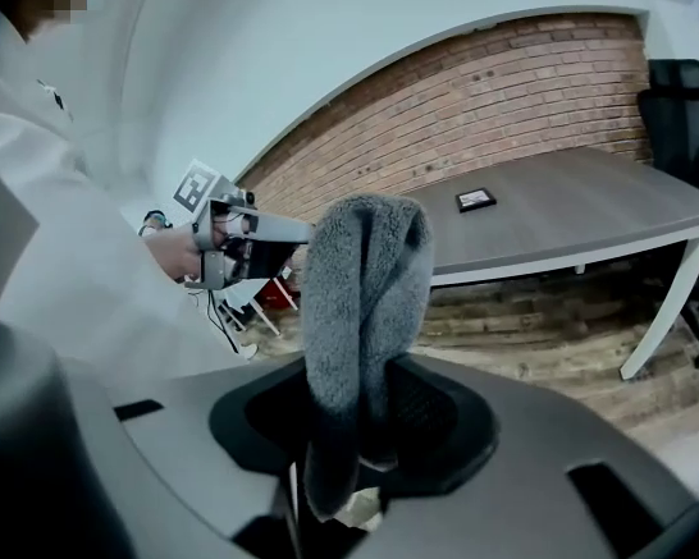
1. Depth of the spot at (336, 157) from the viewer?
Approximately 110.9 centimetres
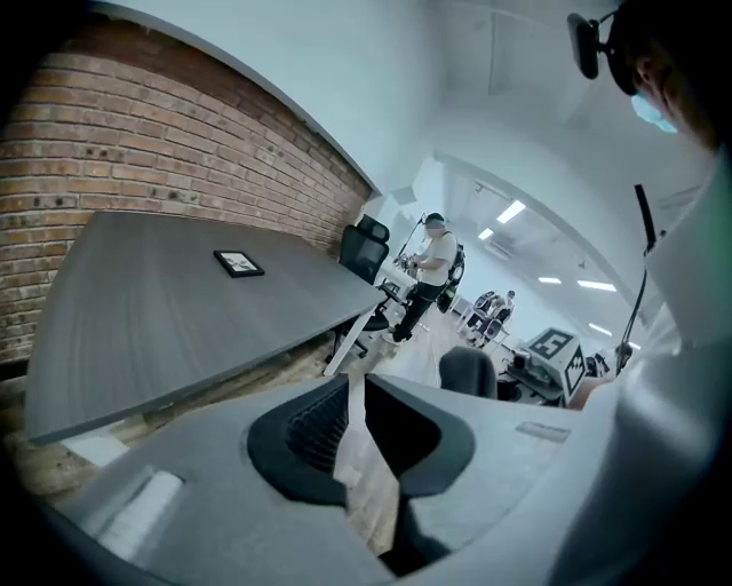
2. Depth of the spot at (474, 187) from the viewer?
Approximately 309.6 centimetres
